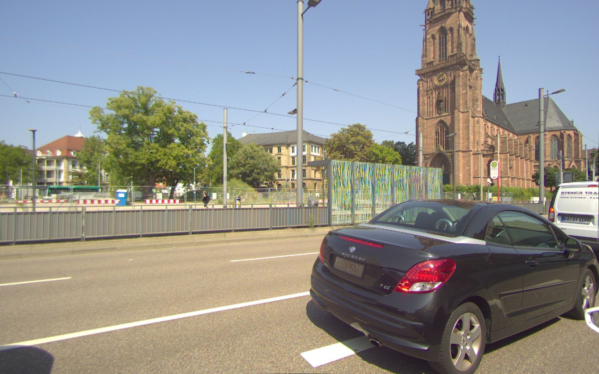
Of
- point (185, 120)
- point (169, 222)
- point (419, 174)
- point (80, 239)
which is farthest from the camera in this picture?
point (185, 120)

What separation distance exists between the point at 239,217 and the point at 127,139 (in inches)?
2082

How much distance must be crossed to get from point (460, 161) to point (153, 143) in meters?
66.5

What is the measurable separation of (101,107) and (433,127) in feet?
239

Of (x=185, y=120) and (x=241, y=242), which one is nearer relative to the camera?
(x=241, y=242)

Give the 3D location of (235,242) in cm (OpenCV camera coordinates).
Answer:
(-210, 161, 971)

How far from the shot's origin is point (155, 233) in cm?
950

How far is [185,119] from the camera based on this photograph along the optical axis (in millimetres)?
63821

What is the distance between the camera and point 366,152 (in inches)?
2924

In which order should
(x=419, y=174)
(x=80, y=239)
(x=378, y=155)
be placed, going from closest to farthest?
1. (x=80, y=239)
2. (x=419, y=174)
3. (x=378, y=155)

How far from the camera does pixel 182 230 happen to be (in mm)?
10028

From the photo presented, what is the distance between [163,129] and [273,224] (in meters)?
52.6

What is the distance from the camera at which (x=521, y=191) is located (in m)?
62.9

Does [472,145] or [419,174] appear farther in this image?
[472,145]

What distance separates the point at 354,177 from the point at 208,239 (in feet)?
22.2

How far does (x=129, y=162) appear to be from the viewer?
53906mm

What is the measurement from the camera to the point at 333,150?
75.6 m

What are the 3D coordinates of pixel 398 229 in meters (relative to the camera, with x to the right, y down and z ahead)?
(0.97, 0.39, 3.09)

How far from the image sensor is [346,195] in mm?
13168

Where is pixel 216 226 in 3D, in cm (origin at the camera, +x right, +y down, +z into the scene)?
(-287, 122, 1040)

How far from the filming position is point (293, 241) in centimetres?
963

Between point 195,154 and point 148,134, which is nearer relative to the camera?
point 148,134

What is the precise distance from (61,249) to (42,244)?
2.24 ft
